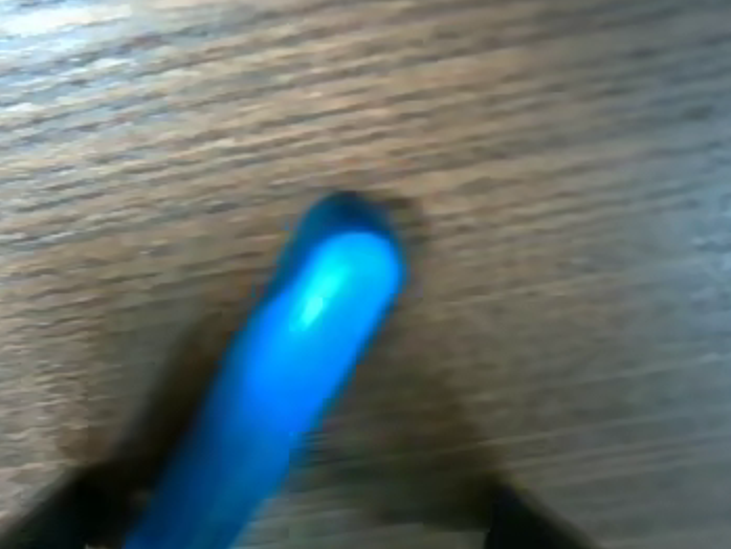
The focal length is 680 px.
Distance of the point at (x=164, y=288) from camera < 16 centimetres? yes
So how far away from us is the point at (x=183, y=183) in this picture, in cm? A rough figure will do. around 7 centimetres
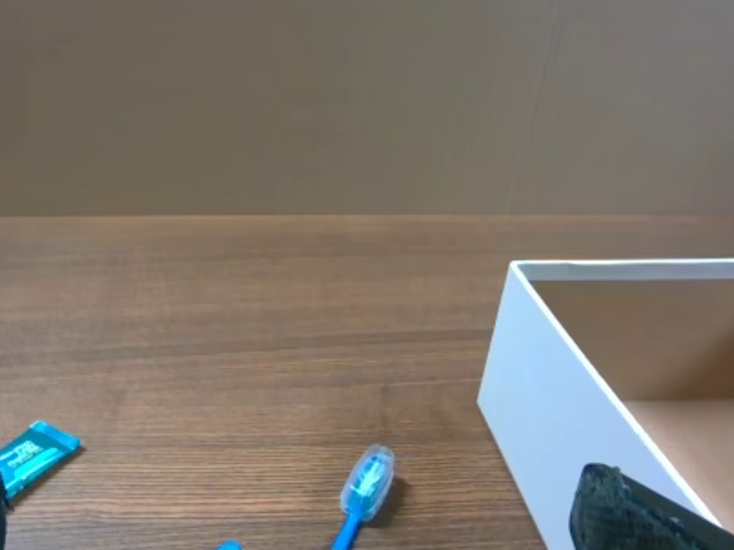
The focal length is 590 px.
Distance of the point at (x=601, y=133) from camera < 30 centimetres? no
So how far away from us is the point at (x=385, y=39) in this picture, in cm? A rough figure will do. around 54 centimetres
